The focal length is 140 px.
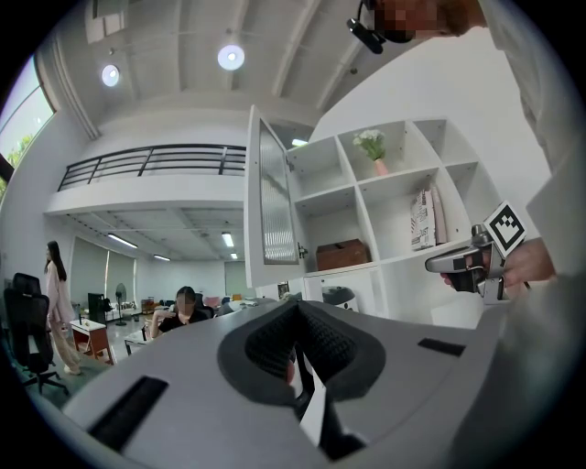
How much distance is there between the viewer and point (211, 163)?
2095mm

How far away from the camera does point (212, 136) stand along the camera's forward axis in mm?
2246

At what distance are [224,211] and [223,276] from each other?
12.359ft

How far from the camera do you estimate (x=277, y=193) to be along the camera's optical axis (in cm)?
45.7

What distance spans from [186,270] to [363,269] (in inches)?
249.47

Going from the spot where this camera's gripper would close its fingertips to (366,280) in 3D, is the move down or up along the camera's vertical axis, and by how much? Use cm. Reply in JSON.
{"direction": "down", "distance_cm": 44.8}

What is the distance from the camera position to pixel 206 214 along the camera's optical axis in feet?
8.258

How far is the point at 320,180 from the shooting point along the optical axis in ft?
2.721

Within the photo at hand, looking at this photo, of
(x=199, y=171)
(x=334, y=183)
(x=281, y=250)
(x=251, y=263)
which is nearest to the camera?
(x=251, y=263)

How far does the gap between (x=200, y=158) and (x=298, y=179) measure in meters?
2.346

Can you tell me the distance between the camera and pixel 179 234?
114.82 inches

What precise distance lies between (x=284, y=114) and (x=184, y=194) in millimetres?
3206

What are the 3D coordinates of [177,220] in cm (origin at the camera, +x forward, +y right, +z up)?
(220.8, -227.2, 23.6)

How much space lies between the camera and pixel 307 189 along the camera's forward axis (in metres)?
0.857

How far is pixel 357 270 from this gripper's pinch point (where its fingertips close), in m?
0.401

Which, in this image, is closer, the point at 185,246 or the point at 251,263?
the point at 251,263

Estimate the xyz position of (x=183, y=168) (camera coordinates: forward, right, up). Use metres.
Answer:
(1.889, -1.918, 1.118)

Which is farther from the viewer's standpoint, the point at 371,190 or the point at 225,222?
the point at 225,222

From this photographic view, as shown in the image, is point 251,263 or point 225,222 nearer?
point 251,263

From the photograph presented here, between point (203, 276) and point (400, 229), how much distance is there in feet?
20.407

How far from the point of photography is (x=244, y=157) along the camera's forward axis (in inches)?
93.32

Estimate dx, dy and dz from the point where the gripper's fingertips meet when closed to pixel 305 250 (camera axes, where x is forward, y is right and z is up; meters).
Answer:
(0.460, 0.038, -0.022)

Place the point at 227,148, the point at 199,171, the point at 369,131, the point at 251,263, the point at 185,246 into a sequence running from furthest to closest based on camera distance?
the point at 185,246 > the point at 227,148 > the point at 199,171 > the point at 369,131 > the point at 251,263

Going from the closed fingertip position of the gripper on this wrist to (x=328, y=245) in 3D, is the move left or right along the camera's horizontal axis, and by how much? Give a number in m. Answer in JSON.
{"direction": "right", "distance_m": 0.136}

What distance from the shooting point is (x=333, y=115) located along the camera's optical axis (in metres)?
1.649

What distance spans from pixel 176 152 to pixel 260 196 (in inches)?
115.00

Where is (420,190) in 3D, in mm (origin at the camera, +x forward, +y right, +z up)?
(532, 632, 213)
